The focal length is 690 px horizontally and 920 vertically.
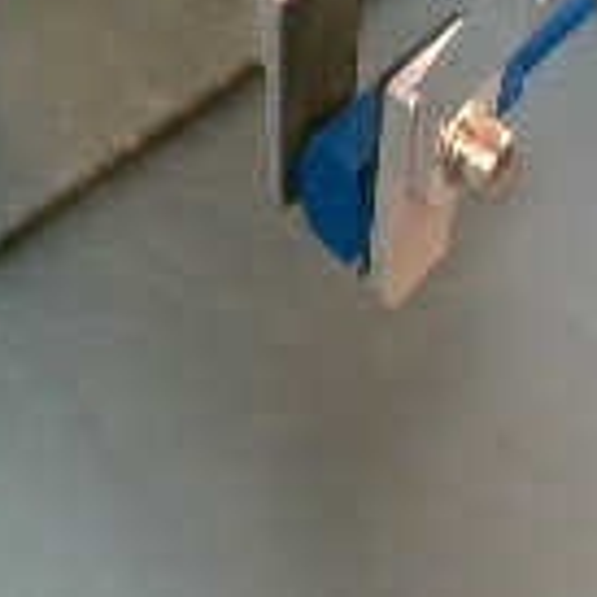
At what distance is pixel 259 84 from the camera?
253mm

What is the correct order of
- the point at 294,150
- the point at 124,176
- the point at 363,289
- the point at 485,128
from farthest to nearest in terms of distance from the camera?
the point at 124,176, the point at 363,289, the point at 294,150, the point at 485,128

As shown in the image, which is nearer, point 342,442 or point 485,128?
point 485,128

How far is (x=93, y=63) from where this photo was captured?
0.711ft

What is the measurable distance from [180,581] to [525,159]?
0.519ft

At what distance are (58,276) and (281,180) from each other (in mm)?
85

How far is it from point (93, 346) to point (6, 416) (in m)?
0.027

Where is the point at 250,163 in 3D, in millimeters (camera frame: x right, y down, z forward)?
(-16, -34, 233)

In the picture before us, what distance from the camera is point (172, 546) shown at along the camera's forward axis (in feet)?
0.548

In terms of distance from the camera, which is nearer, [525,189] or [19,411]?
[19,411]

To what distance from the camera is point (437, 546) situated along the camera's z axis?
16.9cm

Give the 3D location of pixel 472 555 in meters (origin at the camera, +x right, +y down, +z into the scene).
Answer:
(0.044, 0.048, 0.168)

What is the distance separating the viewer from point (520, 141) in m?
0.243

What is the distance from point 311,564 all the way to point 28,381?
0.287ft

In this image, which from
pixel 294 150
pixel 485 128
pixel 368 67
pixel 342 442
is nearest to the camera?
pixel 485 128

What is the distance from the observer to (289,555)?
167mm

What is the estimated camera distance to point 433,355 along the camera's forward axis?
0.197 m

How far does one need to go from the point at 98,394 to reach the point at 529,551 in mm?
118

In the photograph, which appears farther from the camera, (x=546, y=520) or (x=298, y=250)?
(x=298, y=250)

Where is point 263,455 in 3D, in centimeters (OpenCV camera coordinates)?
(-0.9, 3.1, 18.0)

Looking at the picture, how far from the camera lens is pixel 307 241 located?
0.712ft

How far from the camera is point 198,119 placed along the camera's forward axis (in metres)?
0.243

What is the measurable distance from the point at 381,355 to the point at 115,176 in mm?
100
